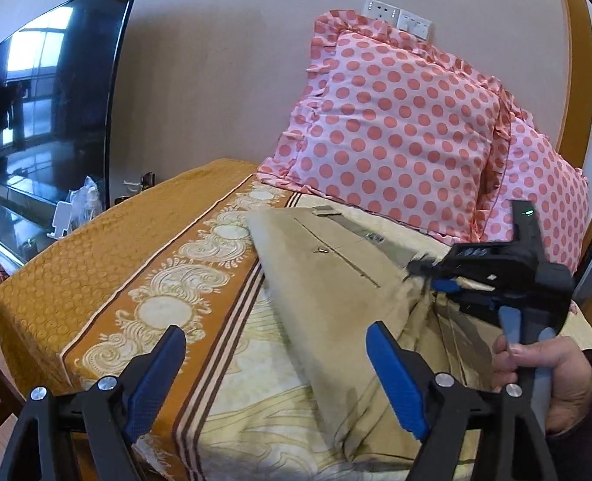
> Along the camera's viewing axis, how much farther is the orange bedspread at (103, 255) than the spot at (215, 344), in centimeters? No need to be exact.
Approximately 4 cm.
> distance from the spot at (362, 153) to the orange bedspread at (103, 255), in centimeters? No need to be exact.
Approximately 45 cm.
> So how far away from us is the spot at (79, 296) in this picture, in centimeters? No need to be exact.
Approximately 17 cm.
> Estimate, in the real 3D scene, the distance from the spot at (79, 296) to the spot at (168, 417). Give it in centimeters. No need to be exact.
Approximately 13 cm.
